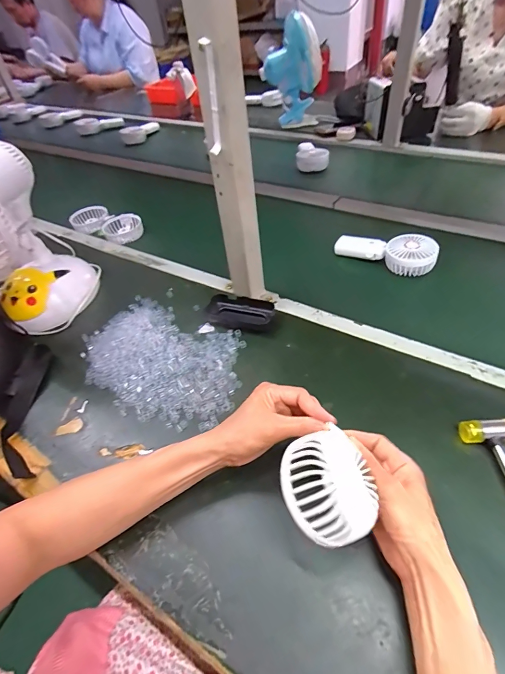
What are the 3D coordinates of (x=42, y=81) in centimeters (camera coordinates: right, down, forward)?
(-113.6, -138.7, 198.9)

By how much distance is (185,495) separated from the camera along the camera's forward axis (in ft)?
1.353

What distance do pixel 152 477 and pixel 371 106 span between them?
1173 mm

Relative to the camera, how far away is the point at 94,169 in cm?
116.8

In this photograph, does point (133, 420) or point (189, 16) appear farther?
point (133, 420)

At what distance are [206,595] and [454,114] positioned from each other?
50.34 inches

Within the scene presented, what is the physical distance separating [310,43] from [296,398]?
116.4 centimetres

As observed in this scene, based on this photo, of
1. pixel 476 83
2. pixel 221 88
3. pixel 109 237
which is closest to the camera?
pixel 221 88

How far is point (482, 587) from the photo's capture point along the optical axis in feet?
1.083

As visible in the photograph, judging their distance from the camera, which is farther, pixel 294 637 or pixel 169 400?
pixel 169 400

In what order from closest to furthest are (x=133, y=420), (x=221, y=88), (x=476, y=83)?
1. (x=221, y=88)
2. (x=133, y=420)
3. (x=476, y=83)

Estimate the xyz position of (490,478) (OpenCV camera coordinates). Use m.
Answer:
(0.251, 0.149, 0.380)

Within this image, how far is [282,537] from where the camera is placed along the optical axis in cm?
37.1

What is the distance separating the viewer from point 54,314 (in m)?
0.629

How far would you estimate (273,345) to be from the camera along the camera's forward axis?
542 mm

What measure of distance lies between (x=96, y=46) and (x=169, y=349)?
6.651 feet

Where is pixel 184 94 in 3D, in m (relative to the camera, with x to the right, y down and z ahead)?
(-0.274, -0.980, 1.468)

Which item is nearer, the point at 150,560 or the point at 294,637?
the point at 294,637

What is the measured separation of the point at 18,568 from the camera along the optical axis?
0.332 m

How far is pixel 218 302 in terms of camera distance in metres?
0.594

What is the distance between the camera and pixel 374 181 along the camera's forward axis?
1.101 metres

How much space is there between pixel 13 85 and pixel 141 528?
265.7 cm

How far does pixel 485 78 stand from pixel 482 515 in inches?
51.41
